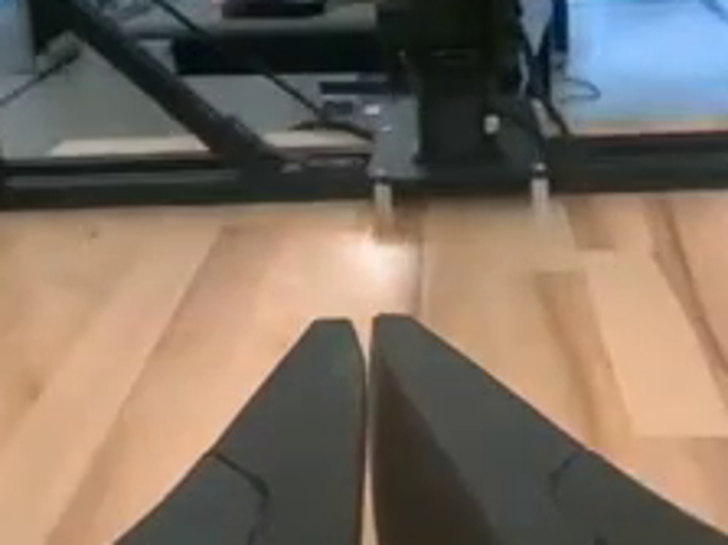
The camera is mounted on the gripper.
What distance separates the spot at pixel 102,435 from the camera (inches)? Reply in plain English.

The estimated depth of the spot at pixel 102,435 from the camera is 19.0 in.

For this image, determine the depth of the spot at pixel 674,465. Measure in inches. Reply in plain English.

From where the picture was taken, the spot at pixel 674,465 is about 17.6 in away.

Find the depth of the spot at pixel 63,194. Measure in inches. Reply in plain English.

The camera is separated from the spot at pixel 63,194 by 30.4 in.

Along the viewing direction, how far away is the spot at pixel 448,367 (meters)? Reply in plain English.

The spot at pixel 448,367 sits 0.093 m from the camera.

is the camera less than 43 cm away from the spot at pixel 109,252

no

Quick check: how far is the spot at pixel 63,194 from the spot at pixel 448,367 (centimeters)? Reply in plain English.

distance from the spot at pixel 63,194 to the spot at pixel 448,367 is roughly 72.2 cm

